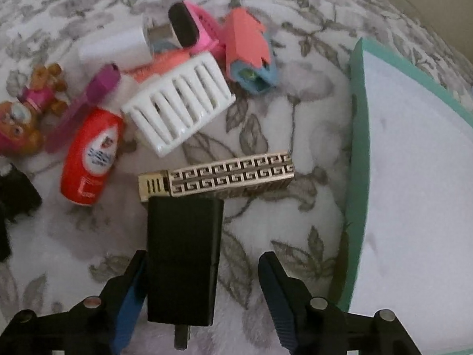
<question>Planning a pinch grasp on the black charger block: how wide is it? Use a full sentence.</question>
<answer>Edge to edge, the black charger block spans 0.03 metres.</answer>
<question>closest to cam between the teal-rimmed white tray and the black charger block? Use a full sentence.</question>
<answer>Of the black charger block and the teal-rimmed white tray, the one nearer the lens is the black charger block.</answer>
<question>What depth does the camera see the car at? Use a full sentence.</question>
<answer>Measured from the camera, the car is 0.13 metres away.</answer>
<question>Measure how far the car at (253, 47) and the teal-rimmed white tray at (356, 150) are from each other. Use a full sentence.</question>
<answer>The 3D distance between the car and the teal-rimmed white tray comes to 0.09 metres.</answer>
